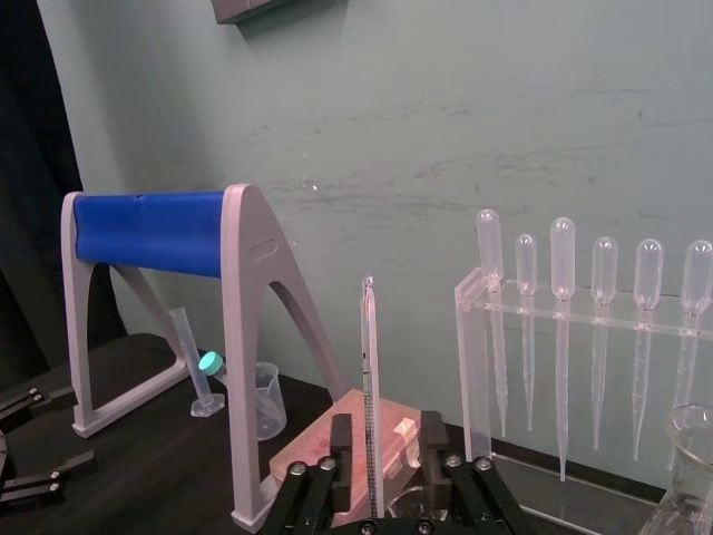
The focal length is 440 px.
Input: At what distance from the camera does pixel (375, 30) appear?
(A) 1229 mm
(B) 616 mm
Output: B
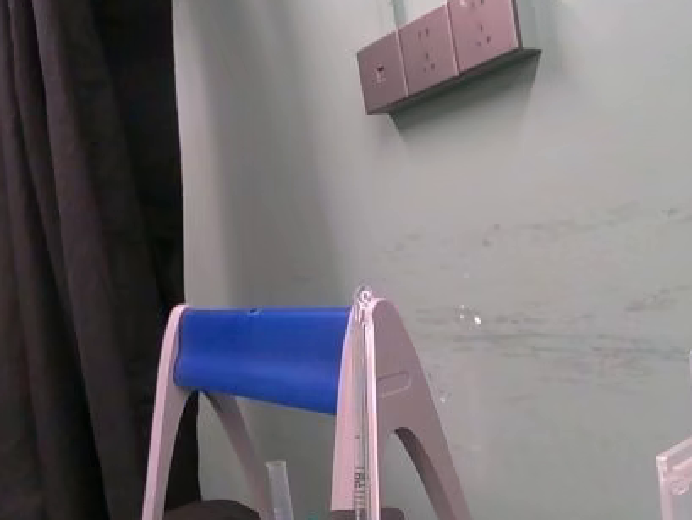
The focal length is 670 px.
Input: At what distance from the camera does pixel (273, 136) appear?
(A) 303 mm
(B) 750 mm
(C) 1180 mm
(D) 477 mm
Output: C
